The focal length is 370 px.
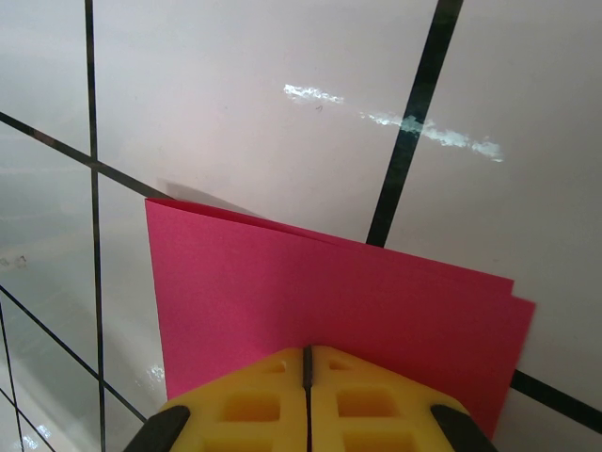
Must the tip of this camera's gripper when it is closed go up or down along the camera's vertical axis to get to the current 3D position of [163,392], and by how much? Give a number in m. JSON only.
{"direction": "down", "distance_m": 0.027}

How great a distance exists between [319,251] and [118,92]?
7.8cm

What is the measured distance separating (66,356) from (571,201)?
210 millimetres

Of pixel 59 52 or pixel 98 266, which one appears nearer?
pixel 59 52

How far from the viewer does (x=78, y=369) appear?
0.176 metres

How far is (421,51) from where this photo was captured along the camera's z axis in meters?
0.063

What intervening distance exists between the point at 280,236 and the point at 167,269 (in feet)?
0.142

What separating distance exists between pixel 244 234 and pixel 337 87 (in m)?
0.040

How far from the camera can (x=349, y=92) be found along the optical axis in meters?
0.071

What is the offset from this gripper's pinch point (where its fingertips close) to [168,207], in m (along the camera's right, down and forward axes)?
(-0.038, -0.040, 0.007)

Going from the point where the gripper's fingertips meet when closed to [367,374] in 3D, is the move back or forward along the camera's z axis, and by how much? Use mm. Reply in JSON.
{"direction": "back", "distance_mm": 19}

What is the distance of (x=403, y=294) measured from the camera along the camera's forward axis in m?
0.075

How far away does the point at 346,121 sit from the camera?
73 millimetres

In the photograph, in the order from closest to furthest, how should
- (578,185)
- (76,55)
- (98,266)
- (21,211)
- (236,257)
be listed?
(578,185), (236,257), (76,55), (98,266), (21,211)

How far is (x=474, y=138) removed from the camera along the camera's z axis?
2.43 inches

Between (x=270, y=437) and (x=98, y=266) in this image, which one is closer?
(x=270, y=437)

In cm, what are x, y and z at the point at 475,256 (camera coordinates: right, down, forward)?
(3.1, 0.5, 6.7)

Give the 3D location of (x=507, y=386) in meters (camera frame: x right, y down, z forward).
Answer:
(0.039, 0.029, 0.069)

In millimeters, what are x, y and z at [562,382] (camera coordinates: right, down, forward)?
(46, 27, 64)

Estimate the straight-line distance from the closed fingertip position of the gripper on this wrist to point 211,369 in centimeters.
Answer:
3.6

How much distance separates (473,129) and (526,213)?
0.016 m

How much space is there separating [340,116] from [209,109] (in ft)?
0.118

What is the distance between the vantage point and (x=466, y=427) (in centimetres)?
5.7

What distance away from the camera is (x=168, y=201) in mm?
104

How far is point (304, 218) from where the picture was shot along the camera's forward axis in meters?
0.084

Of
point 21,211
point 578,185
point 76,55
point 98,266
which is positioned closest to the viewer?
point 578,185
